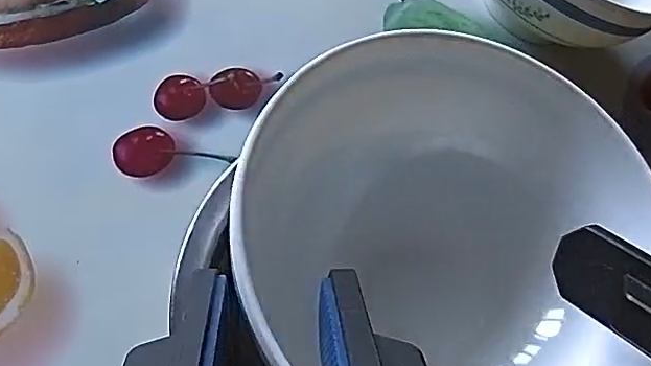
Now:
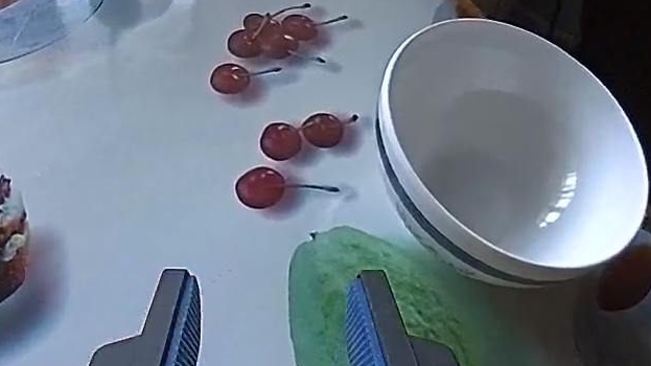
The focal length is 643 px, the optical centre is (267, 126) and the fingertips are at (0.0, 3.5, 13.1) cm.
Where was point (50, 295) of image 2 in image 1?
[172, 13]
